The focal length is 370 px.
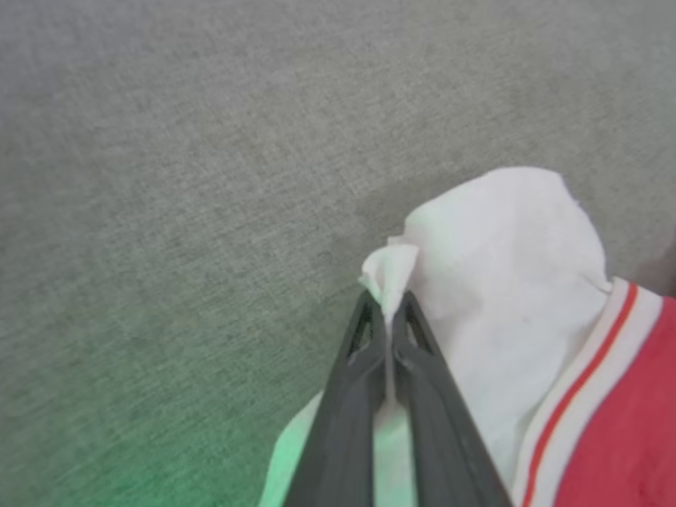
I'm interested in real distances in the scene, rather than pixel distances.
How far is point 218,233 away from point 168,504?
0.08m

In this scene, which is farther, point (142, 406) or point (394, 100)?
point (394, 100)

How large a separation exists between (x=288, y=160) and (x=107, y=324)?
7.9 cm

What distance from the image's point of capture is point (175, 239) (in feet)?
0.43

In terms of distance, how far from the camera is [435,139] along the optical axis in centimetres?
15.7

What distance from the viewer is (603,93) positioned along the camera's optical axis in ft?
0.61

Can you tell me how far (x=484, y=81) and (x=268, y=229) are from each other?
0.13m

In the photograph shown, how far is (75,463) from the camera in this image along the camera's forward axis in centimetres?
11.0

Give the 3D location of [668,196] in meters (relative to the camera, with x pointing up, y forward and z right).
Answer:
(0.030, 0.171, 0.173)

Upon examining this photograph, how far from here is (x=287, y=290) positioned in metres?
0.13

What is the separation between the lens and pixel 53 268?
0.12 m

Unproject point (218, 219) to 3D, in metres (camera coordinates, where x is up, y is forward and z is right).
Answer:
(0.012, 0.135, -0.041)

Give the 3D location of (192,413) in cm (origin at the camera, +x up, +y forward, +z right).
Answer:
(-4.7, 11.6, -4.2)

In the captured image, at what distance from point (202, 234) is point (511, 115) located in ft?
0.48

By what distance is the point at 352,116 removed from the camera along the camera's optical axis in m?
0.15

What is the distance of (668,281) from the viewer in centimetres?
15.7

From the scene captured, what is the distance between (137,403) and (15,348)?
3.8 centimetres

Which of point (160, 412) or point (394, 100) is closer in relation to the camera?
point (160, 412)

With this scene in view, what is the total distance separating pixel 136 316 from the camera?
122 millimetres

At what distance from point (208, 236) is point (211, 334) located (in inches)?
1.29
